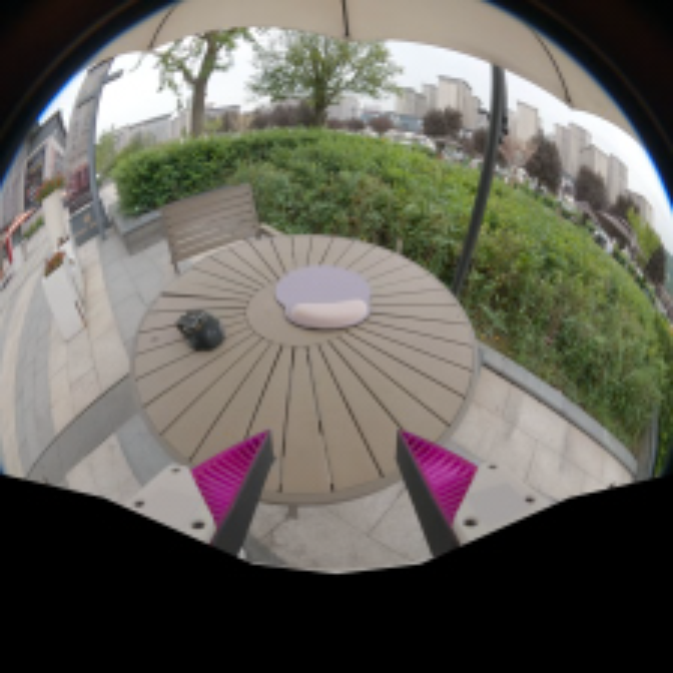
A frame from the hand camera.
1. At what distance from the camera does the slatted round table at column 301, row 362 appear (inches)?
Somewhere near 18.9 in.
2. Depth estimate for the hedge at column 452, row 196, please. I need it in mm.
Maybe 1714 mm.
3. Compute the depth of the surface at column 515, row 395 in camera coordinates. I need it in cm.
140.3 cm from the camera.
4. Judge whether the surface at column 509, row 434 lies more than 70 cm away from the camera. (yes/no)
yes
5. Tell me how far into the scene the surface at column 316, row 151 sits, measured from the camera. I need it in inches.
Close to 97.0 in.
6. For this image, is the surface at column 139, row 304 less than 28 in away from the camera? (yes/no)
no
